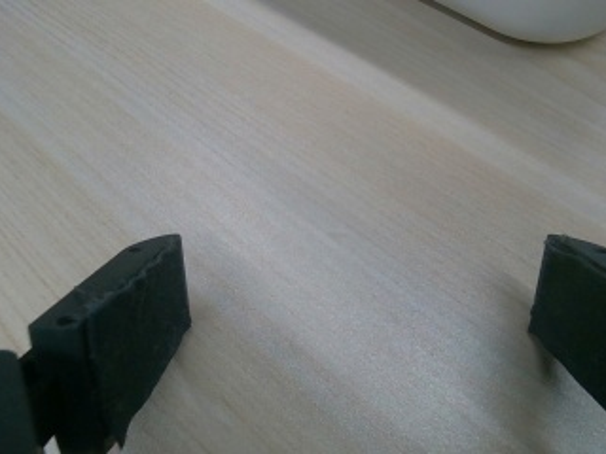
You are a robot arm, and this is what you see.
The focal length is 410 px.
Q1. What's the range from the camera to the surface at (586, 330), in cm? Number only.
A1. 6.6

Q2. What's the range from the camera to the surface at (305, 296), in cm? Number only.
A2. 10.3

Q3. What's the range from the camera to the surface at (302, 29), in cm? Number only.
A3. 15.2

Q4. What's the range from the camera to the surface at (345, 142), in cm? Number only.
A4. 12.6

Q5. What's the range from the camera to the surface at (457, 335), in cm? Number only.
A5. 9.7

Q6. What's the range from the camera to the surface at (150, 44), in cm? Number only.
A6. 15.1

